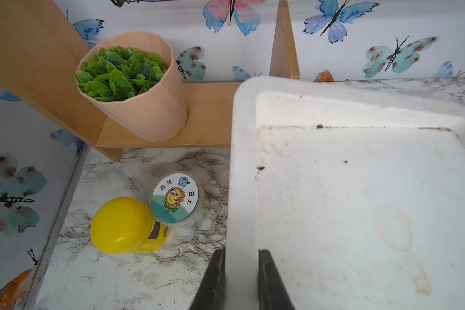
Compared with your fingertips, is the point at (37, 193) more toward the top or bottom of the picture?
top
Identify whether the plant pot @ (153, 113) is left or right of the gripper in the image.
left
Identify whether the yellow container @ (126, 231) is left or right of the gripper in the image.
left
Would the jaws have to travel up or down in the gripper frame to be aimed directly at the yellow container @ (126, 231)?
down
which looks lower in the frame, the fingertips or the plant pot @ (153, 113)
the fingertips
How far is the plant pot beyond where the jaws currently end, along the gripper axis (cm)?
19.0 centimeters
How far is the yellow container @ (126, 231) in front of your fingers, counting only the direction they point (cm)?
10.8 centimeters
